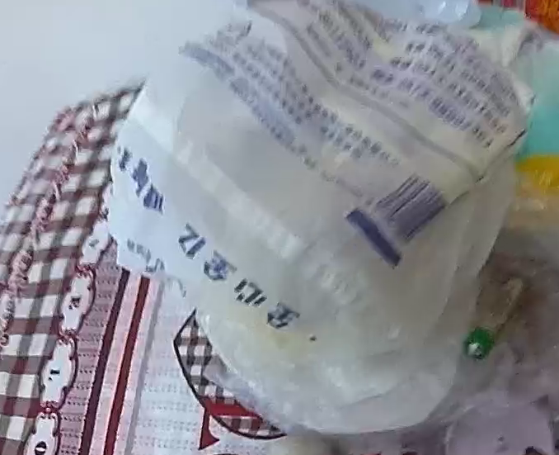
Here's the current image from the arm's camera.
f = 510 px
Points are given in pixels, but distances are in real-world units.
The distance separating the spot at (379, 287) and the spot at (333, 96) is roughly 64 mm.
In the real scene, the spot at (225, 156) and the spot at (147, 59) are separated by 233 mm, point to point.
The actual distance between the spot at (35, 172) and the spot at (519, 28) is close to 308 mm.
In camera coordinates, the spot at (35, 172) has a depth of 328 mm.
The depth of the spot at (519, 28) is 231 mm.
